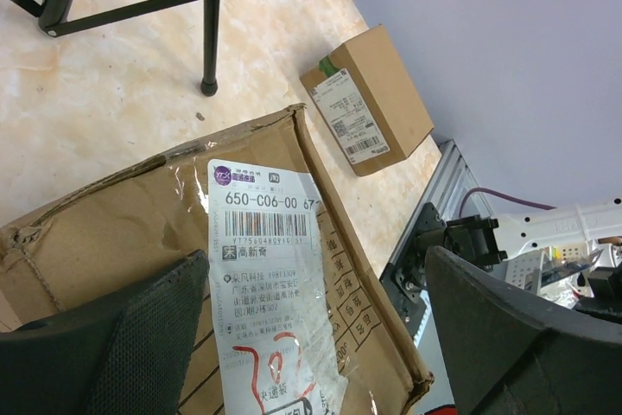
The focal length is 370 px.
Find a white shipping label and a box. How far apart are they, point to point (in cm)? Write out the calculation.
White shipping label: at (334, 94), depth ≈ 53.1 cm
Box: at (360, 86), depth ≈ 50.3 cm
Offset across the image ≈ 3.4 cm
Depth offset = 53.1 - 50.3 = 2.8 cm
Straight-line distance = √(offset across the image² + depth offset²) = √(3.4² + 2.8²) = 4.4 cm
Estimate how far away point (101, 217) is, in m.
0.12
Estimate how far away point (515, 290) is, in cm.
10.0
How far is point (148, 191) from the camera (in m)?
0.14
